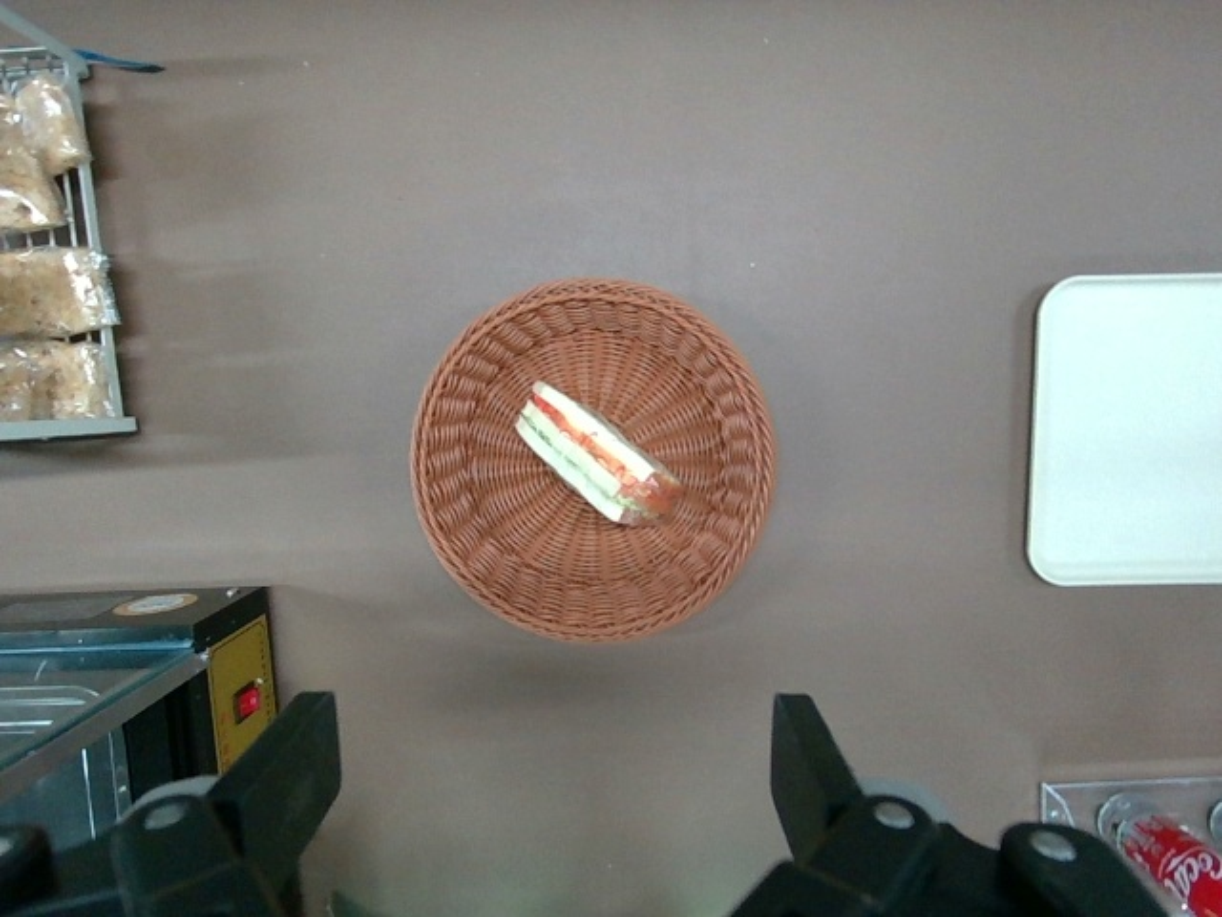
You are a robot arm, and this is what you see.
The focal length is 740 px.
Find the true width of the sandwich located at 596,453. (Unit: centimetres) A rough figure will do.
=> The sandwich located at 596,453: about 6 cm.
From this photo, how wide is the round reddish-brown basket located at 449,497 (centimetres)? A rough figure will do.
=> It's about 29 cm across.
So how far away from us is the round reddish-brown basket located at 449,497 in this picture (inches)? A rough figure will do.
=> It's 24 in away.
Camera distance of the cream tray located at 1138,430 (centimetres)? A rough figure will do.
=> About 63 cm from the camera.
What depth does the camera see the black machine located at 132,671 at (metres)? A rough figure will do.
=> It's about 0.53 m away.
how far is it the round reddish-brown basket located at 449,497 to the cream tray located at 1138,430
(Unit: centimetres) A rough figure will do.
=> 59 cm or so.
